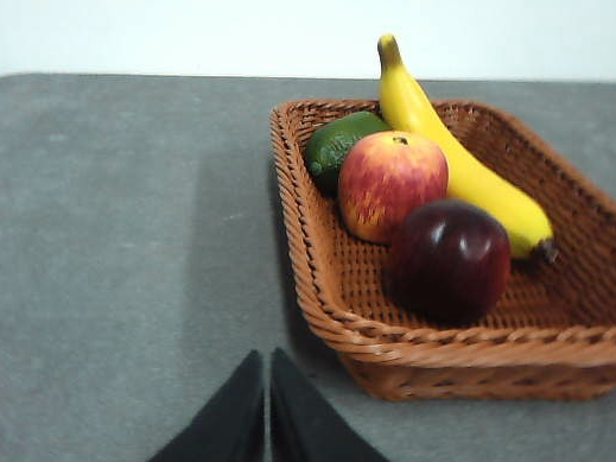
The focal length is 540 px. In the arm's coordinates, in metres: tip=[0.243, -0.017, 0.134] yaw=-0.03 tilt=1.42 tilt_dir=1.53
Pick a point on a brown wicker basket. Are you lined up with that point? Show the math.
Brown wicker basket: at (354, 321)
Where the gripper would land if lowered straight down: below the picture
Gap right in the picture ≈ 0.037 m
Gap up in the picture ≈ 0.081 m
Picture right, in the arm's axes = (cos(yaw), sin(yaw)) = (cos(-0.03), sin(-0.03)) = (1.000, -0.030)
Picture up, in the arm's axes = (-sin(yaw), cos(yaw)) = (0.030, 1.000)
Move = gap right · picture right + gap up · picture up = 0.037 · (1.000, -0.030) + 0.081 · (0.030, 1.000) = (0.039, 0.080) m
Goal = tip + move = (0.243, -0.017) + (0.039, 0.080) = (0.282, 0.063) m
Distance to move = √(0.039² + 0.080²) = 0.089 m
Lined up (within 0.02 m)? 0.089 ≥ 0.02, so no
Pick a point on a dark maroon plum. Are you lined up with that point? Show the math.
Dark maroon plum: at (449, 257)
Where the gripper would land if lowered straight down: below the picture
Gap right in the picture ≈ 0.092 m
Gap up in the picture ≈ 0.138 m
Picture right, in the arm's axes = (cos(yaw), sin(yaw)) = (cos(-0.03), sin(-0.03)) = (1.000, -0.030)
Picture up, in the arm's axes = (-sin(yaw), cos(yaw)) = (0.030, 1.000)
Move = gap right · picture right + gap up · picture up = 0.092 · (1.000, -0.030) + 0.138 · (0.030, 1.000) = (0.096, 0.135) m
Goal = tip + move = (0.243, -0.017) + (0.096, 0.135) = (0.339, 0.118) m
Distance to move = √(0.096² + 0.135²) = 0.166 m
Lined up (within 0.02 m)? 0.166 ≥ 0.02, so no
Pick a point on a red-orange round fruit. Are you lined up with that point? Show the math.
Red-orange round fruit: at (393, 183)
Where the gripper would land if lowered straight down: below the picture
Gap right in the picture ≈ 0.077 m
Gap up in the picture ≈ 0.206 m
Picture right, in the arm's axes = (cos(yaw), sin(yaw)) = (cos(-0.03), sin(-0.03)) = (1.000, -0.030)
Picture up, in the arm's axes = (-sin(yaw), cos(yaw)) = (0.030, 1.000)
Move = gap right · picture right + gap up · picture up = 0.077 · (1.000, -0.030) + 0.206 · (0.030, 1.000) = (0.083, 0.204) m
Goal = tip + move = (0.243, -0.017) + (0.083, 0.204) = (0.326, 0.187) m
Distance to move = √(0.083² + 0.204²) = 0.220 m
Lined up (within 0.02 m)? 0.220 ≥ 0.02, so no
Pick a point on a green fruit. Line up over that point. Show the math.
Green fruit: at (341, 141)
Where the gripper would land if lowered straight down: below the picture
Gap right in the picture ≈ 0.054 m
Gap up in the picture ≈ 0.275 m
Picture right, in the arm's axes = (cos(yaw), sin(yaw)) = (cos(-0.03), sin(-0.03)) = (1.000, -0.030)
Picture up, in the arm's axes = (-sin(yaw), cos(yaw)) = (0.030, 1.000)
Move = gap right · picture right + gap up · picture up = 0.054 · (1.000, -0.030) + 0.275 · (0.030, 1.000) = (0.062, 0.273) m
Goal = tip + move = (0.243, -0.017) + (0.062, 0.273) = (0.305, 0.256) m
Distance to move = √(0.062² + 0.273²) = 0.280 m
Lined up before moving (within 0.02 m)? 0.280 ≥ 0.02, so no
